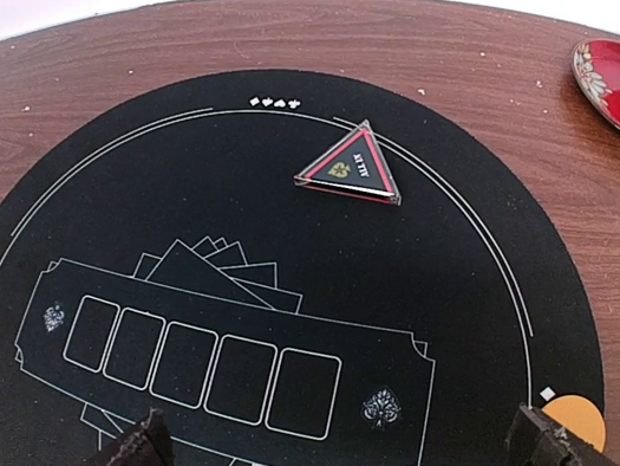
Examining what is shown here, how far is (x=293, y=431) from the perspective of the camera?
7.57 inches

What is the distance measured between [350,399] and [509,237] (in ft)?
0.453

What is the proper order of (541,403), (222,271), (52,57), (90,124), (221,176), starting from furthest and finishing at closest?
(52,57)
(90,124)
(221,176)
(222,271)
(541,403)

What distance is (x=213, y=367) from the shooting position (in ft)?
0.698

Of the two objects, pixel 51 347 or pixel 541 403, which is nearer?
pixel 541 403

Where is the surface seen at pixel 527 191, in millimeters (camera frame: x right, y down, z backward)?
(147, -28, -244)

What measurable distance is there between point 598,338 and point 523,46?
0.282 metres

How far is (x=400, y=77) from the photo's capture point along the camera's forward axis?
0.310 metres

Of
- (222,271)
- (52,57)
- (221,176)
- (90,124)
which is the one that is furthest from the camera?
(52,57)

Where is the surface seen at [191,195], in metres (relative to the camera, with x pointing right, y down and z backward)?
(-0.082, -0.025, -0.269)

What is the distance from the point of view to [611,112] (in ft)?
0.856

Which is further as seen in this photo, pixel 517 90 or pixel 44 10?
pixel 44 10

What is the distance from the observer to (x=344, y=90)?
30.2 cm

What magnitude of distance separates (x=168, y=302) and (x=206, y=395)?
6.2 centimetres

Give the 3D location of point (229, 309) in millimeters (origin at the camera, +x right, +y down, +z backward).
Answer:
(-47, 44, -228)

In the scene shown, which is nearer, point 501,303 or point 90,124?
point 501,303

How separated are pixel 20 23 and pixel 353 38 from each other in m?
0.557

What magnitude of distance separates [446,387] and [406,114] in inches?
7.64

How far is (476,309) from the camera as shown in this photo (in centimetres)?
21.2

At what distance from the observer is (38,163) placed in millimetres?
308

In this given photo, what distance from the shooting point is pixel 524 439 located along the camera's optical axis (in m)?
0.083

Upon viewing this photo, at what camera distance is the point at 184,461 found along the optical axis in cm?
18.8

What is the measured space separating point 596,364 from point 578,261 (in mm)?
69
